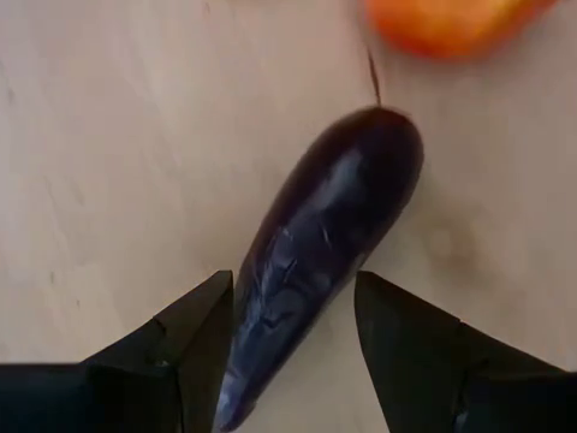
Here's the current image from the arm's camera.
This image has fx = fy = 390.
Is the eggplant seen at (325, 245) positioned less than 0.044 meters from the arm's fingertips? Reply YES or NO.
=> YES
